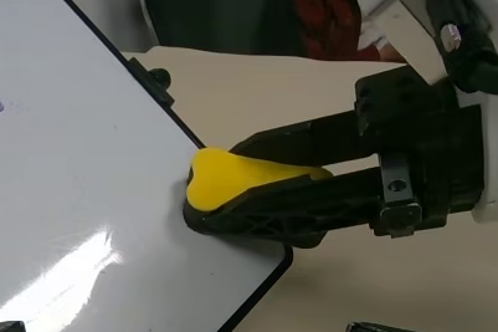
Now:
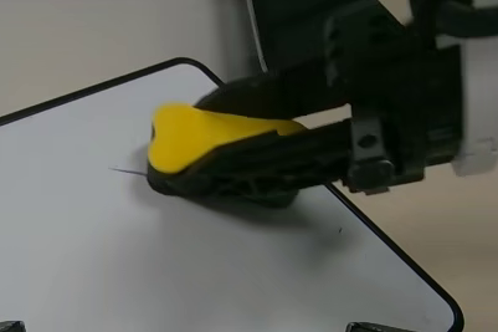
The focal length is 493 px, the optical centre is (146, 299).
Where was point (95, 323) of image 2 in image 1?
out of view
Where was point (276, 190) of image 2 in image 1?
moved
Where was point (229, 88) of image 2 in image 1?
moved
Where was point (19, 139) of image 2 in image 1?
out of view
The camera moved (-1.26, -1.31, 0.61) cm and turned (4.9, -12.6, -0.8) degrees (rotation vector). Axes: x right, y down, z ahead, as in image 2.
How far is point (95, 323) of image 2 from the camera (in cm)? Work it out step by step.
Same point in image 1: out of view, so can't triangulate
Depth ≈ 17.9 cm
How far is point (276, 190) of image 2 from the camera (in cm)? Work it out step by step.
Same point in image 1: it moved, so can't triangulate
Depth ≈ 20.1 cm
